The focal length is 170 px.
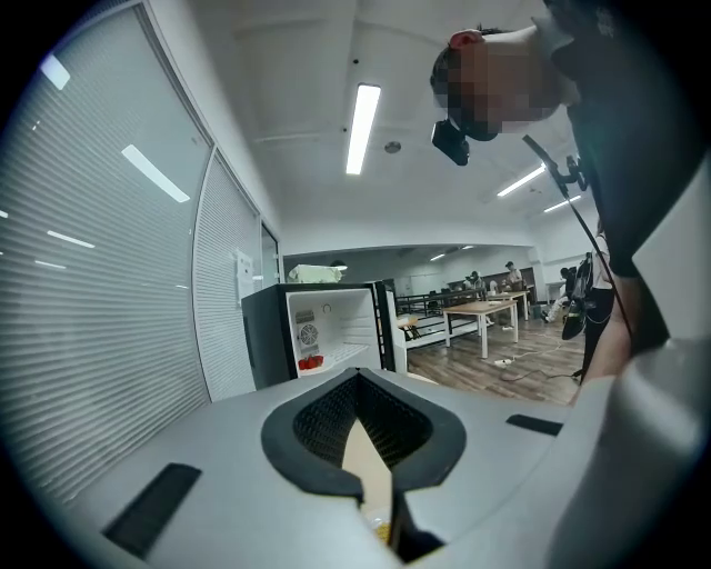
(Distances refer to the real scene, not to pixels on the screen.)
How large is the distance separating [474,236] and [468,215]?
55.8 cm

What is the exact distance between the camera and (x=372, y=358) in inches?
26.77

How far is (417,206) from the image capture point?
3.333m

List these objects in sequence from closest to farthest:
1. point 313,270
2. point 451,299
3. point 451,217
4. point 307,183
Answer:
point 313,270, point 307,183, point 451,217, point 451,299

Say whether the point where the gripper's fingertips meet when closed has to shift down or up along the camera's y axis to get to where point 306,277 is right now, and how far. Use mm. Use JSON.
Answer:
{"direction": "up", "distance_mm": 84}

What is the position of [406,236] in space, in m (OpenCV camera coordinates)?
(1.058, -1.049, 3.296)

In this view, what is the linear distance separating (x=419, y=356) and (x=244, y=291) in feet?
9.289

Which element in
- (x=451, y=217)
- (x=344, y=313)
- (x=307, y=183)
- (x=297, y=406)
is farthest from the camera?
(x=451, y=217)

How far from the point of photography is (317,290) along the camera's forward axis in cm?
47.2

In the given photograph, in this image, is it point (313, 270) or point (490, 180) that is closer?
point (313, 270)

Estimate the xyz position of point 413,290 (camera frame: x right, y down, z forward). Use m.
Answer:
(1.562, 0.093, 4.290)

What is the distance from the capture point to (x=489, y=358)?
200.9cm

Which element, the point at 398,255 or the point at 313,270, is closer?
the point at 313,270

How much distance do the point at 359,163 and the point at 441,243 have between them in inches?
98.83

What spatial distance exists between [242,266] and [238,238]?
25.8 cm

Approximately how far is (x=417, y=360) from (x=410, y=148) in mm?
3619

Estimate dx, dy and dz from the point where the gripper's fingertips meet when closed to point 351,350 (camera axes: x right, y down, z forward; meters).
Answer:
(-0.020, 0.201, 0.537)

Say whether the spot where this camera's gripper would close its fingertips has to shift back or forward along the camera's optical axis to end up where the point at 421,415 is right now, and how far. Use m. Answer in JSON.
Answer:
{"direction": "back", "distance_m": 0.053}

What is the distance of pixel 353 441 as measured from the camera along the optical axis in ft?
1.325

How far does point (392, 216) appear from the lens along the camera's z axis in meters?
3.252

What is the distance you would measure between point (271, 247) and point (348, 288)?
94.80 inches

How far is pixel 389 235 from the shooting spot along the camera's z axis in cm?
323.9

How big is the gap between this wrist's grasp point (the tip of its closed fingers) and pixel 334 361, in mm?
480

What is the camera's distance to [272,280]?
2380 millimetres

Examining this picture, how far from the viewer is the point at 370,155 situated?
95.30 inches

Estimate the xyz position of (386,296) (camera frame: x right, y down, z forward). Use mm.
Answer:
(128, 37, 675)
